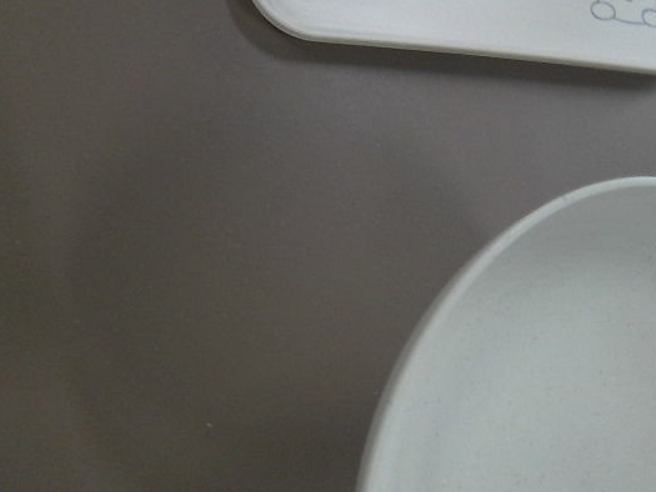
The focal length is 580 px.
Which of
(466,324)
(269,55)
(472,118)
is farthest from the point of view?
(472,118)

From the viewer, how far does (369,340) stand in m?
0.280

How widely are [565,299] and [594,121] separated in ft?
0.635

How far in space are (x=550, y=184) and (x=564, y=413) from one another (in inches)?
6.68

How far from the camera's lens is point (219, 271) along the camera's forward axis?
0.849ft

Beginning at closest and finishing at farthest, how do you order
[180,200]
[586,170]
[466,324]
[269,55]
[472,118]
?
[466,324] → [180,200] → [269,55] → [472,118] → [586,170]

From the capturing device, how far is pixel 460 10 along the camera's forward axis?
31.8 centimetres

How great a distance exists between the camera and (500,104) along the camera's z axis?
32.3 centimetres

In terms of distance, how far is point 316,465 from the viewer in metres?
0.264

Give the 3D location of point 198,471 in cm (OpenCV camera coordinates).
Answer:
(-5.5, 9.6, 24.6)

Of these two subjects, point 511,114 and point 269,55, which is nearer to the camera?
point 269,55

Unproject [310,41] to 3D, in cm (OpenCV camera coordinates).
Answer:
(-0.9, -10.1, 28.7)

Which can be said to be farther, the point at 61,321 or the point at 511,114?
the point at 511,114

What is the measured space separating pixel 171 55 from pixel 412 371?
18.0cm

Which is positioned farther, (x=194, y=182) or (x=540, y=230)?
(x=194, y=182)

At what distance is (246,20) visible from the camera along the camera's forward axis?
0.276m

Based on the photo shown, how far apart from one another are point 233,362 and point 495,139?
0.604 ft

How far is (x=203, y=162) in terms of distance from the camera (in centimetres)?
26.1

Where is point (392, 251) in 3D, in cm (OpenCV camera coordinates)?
(3.2, 0.3, 29.0)

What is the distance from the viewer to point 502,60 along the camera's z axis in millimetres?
328

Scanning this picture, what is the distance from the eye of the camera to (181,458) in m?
0.244

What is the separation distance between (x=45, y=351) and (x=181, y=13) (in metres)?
0.160

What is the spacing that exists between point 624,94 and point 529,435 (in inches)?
10.06
